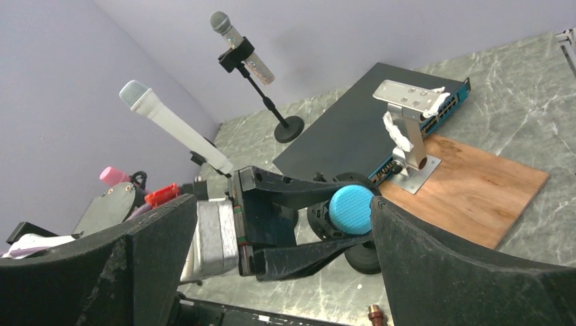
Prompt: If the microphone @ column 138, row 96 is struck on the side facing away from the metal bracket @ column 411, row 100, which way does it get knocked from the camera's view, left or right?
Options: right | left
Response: right

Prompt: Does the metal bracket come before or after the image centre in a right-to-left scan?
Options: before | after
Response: before

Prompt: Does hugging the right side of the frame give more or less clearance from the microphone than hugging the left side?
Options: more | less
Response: more

